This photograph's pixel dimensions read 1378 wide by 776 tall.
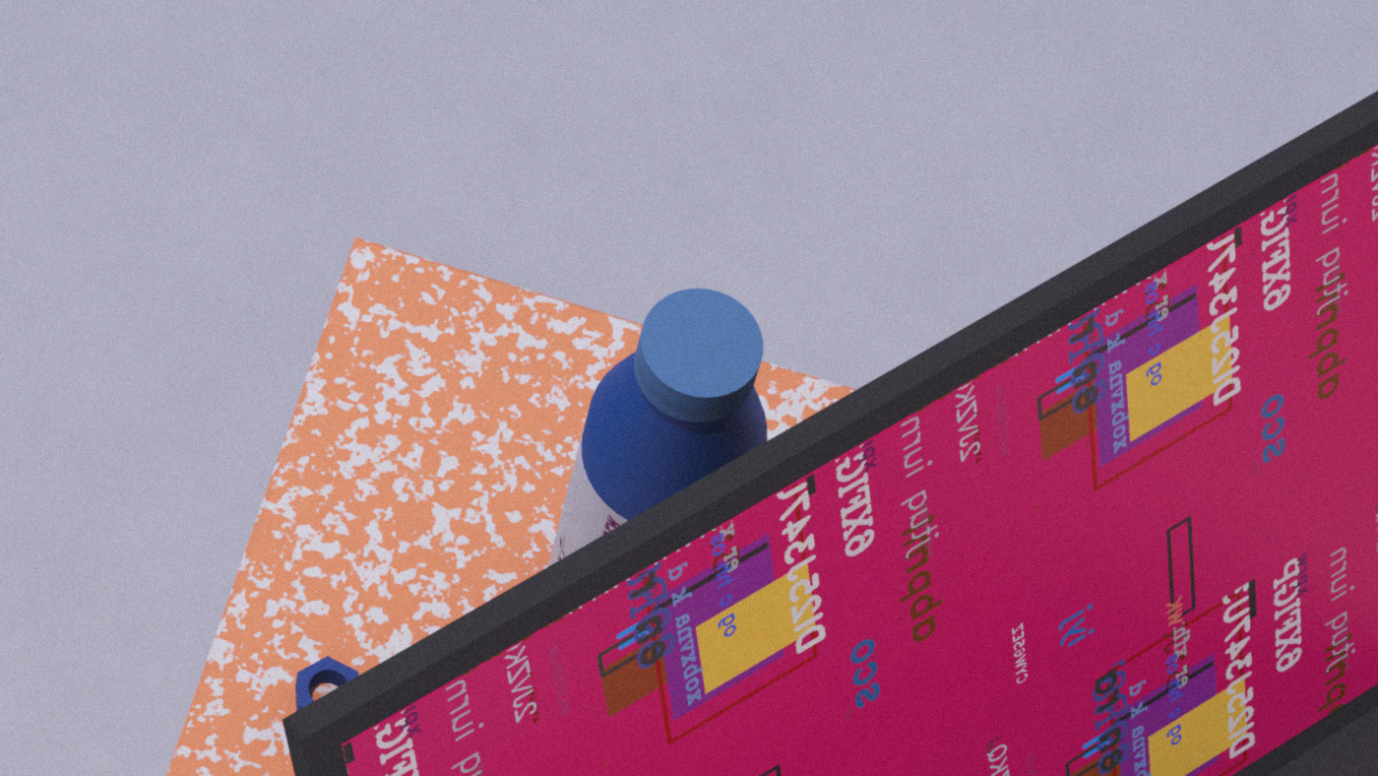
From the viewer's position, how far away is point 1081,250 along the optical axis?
253.6 cm

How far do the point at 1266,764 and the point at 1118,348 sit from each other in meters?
0.180

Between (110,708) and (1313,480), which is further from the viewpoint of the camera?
(110,708)

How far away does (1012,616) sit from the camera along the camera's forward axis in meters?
1.240

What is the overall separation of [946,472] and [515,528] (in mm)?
200

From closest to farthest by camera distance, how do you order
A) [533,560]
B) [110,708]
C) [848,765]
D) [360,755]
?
1. [360,755]
2. [848,765]
3. [533,560]
4. [110,708]

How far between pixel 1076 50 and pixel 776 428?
48.38 inches

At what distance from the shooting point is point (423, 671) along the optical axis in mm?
1122

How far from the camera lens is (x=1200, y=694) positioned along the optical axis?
1.306 metres

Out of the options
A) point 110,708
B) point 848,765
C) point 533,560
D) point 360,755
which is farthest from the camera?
point 110,708

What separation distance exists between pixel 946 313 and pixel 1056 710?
1243 millimetres

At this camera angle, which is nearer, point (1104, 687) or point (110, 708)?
point (1104, 687)

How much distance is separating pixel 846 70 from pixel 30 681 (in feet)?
1.740

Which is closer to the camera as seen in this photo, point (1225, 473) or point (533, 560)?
point (1225, 473)

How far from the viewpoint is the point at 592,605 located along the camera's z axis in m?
1.143

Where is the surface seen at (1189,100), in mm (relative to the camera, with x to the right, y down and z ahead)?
(254, -146, 2586)

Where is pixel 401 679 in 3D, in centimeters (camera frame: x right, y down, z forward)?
(-6.3, 6.4, 111.9)

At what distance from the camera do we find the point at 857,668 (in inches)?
47.81

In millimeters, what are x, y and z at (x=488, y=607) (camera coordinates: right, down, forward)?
(-45, 49, 1132)

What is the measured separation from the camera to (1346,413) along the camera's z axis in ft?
4.197

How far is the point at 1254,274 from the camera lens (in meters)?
1.226

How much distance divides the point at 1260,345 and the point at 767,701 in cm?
15.3

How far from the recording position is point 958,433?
1190 mm
